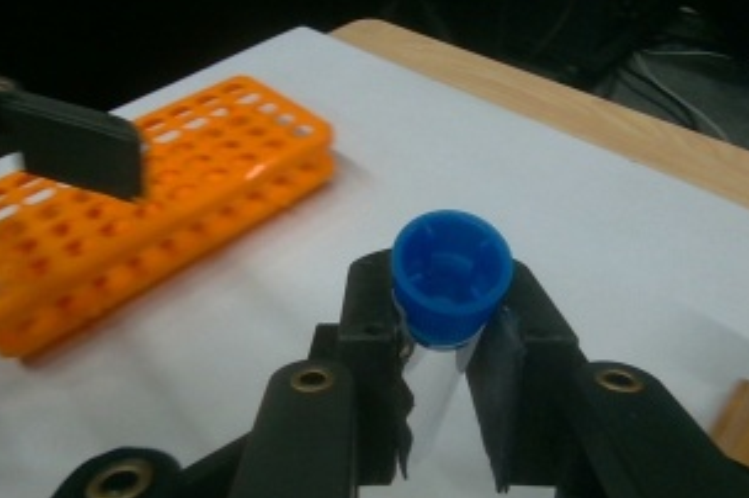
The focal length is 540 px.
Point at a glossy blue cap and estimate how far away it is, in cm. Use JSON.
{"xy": [452, 260], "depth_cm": 8.8}
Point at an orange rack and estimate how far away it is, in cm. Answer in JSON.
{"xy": [52, 250], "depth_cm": 29.9}
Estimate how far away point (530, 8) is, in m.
1.43
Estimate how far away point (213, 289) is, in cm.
33.5
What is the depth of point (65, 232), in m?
0.32
